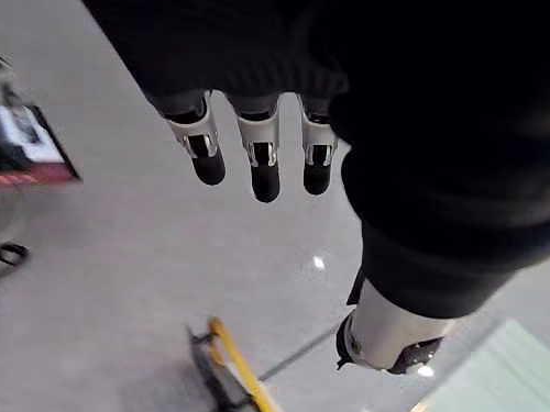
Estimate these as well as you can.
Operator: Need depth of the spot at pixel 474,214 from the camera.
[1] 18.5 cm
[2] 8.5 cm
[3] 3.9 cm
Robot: 2
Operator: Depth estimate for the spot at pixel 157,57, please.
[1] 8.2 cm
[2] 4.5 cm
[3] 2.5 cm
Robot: 1
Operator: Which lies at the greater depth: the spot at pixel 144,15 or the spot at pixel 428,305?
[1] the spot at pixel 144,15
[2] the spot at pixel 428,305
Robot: 2
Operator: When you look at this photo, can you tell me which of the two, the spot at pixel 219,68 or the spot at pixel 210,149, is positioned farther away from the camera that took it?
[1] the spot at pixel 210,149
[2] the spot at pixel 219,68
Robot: 1
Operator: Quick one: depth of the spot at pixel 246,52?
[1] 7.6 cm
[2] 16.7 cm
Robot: 1
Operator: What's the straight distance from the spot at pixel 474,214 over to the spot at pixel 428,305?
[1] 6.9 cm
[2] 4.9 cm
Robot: 1
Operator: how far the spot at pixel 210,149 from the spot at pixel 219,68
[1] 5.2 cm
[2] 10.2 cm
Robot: 2
